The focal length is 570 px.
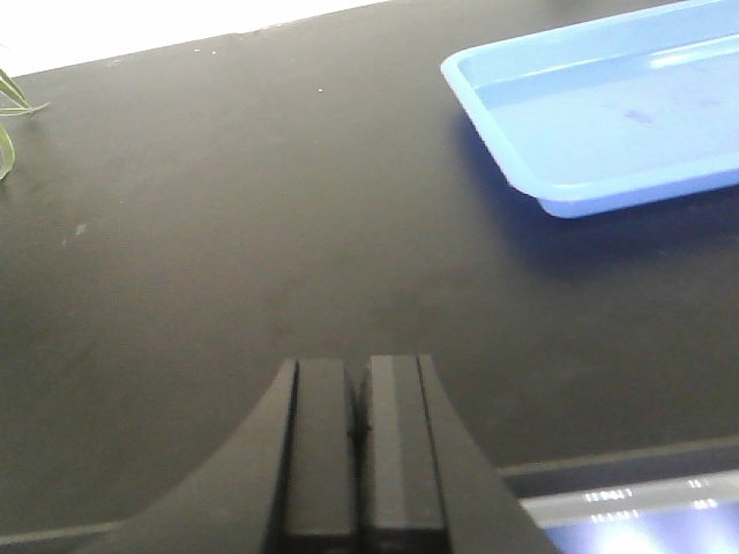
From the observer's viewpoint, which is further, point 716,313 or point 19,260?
point 19,260

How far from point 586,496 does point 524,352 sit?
67 millimetres

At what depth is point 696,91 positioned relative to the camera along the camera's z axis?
0.433 m

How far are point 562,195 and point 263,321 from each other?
0.180 meters

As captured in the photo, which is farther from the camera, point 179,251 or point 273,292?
point 179,251

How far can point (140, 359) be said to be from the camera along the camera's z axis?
12.40 inches

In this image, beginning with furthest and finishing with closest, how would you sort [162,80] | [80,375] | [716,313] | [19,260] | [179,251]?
[162,80], [19,260], [179,251], [80,375], [716,313]

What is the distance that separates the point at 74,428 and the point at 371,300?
0.538 feet

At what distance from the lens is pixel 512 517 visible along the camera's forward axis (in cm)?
7.0

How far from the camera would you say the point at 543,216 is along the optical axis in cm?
34.7

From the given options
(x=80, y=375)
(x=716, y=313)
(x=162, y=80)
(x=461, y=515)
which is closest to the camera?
(x=461, y=515)

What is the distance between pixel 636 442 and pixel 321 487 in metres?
0.190

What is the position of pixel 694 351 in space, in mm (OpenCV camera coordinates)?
(146, 43, 255)

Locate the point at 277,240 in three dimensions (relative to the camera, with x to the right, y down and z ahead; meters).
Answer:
(-0.057, -0.009, 0.381)

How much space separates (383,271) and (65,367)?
188 millimetres

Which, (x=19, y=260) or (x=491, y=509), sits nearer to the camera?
(x=491, y=509)

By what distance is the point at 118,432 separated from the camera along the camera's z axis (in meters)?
0.278

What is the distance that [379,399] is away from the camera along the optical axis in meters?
0.097

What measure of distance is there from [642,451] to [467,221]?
17.2 cm

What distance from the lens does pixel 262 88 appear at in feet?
2.016

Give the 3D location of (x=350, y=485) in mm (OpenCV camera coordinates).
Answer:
(-2, 33, 81)

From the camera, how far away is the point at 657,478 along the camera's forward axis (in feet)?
0.732

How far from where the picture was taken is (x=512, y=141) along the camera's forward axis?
1.391 feet
